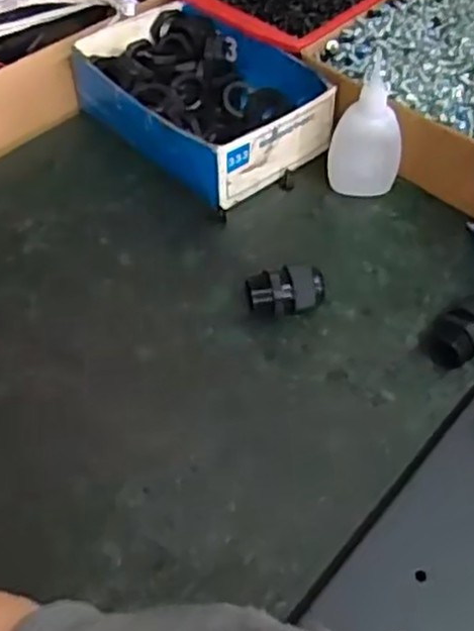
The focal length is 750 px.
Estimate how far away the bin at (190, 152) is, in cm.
52.1
